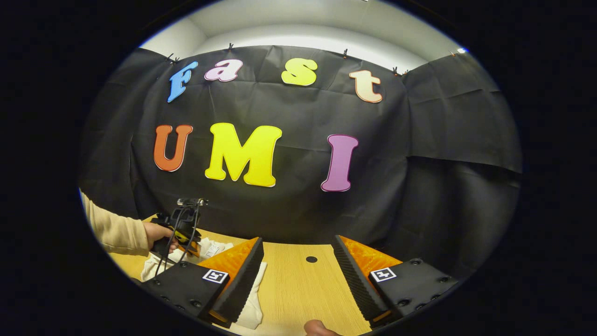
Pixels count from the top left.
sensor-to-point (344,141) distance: 70.2 centimetres
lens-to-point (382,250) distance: 70.4 centimetres
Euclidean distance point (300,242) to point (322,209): 25.9 centimetres
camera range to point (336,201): 73.9 centimetres
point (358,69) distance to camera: 68.4 centimetres
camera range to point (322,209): 73.9 centimetres
